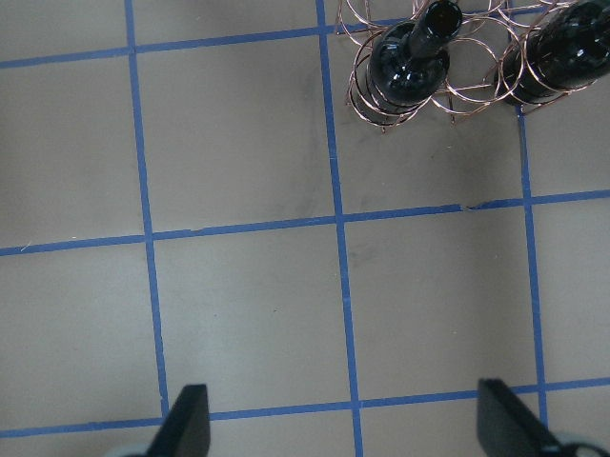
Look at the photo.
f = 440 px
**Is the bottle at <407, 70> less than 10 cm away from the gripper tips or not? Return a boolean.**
false

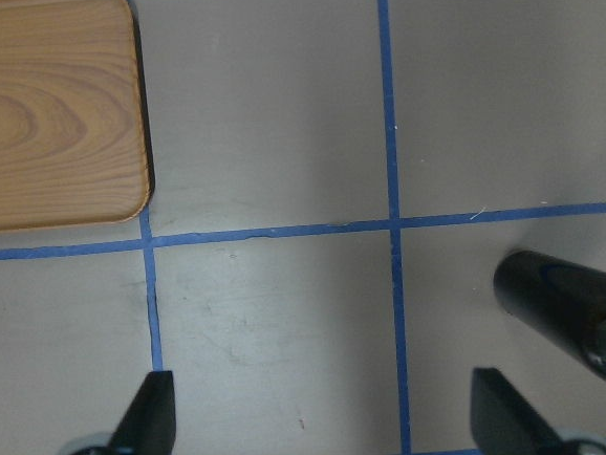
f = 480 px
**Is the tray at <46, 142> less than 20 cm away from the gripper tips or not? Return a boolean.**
false

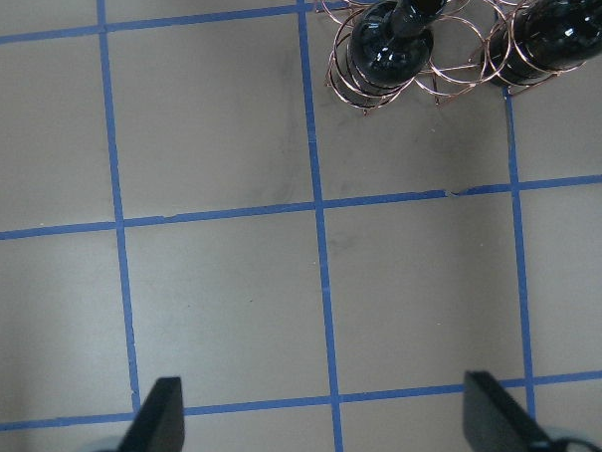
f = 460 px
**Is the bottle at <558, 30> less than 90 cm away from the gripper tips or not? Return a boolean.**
true

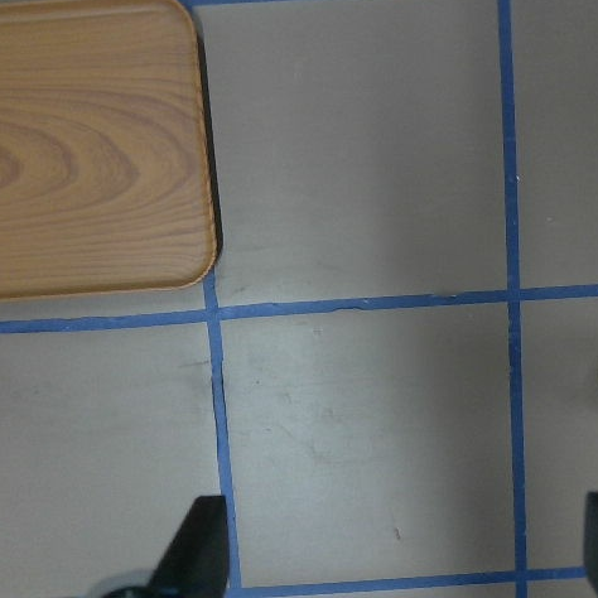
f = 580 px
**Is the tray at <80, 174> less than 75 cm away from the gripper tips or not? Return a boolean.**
true

